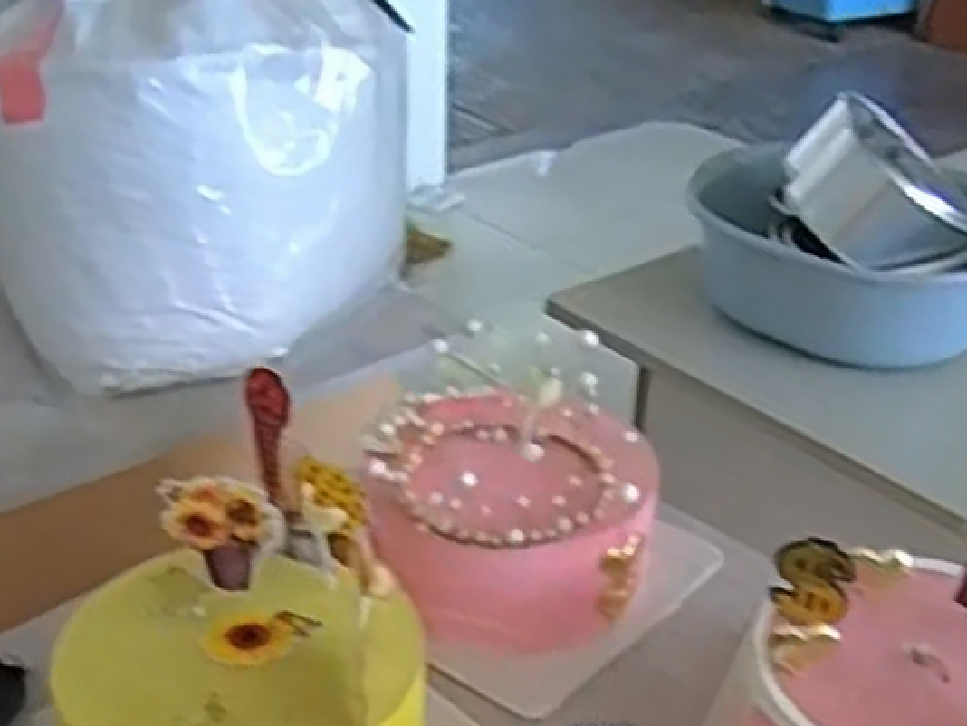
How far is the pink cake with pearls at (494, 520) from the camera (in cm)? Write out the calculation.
Endpoints: (363, 483), (660, 483)
Real size ≈ 18.2 cm
Size in pixels = 660 - 363 = 297 px
Focal length ≈ 1290 px
Depth = focal length * real size / size in pixels = 1290 * 18.2 / 297 = 79.1 cm
